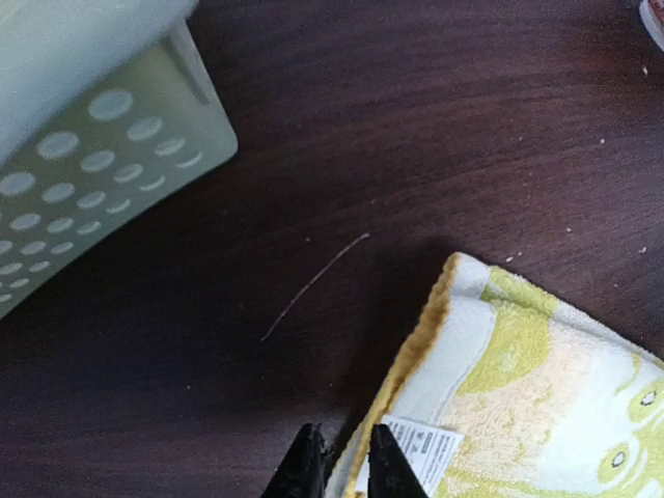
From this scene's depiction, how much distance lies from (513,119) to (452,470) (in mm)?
143

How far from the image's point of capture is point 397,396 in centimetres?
11.2

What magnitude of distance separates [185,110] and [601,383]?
0.17 metres

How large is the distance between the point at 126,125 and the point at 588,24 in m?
0.22

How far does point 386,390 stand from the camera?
113 millimetres

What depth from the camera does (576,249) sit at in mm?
128

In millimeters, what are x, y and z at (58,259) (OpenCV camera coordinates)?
(-108, 0, 104)

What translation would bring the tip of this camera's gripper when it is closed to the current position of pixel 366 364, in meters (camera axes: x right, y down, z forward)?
(0.009, -0.014, 0.032)

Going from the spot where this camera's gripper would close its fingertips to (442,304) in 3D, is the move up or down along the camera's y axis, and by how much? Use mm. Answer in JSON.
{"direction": "up", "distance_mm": 37}

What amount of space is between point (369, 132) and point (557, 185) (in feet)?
0.28

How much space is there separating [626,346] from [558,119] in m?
0.11

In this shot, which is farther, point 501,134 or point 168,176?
point 501,134

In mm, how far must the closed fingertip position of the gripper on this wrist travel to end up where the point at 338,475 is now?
38

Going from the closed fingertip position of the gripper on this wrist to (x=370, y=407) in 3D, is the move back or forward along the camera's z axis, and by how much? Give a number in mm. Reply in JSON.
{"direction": "forward", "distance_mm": 31}

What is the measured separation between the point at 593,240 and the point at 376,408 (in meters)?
0.12

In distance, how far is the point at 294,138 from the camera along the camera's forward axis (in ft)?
0.41

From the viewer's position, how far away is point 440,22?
12.8cm

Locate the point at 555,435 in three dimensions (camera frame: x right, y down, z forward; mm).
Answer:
(87, 71, 111)

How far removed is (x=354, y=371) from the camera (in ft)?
0.41

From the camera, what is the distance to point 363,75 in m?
0.13

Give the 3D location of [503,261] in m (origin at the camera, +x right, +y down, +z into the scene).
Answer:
(0.064, 0.001, 0.127)

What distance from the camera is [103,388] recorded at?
121mm

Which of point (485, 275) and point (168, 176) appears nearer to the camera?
point (168, 176)

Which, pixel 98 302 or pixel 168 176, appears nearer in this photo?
pixel 168 176

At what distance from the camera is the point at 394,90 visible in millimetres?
127
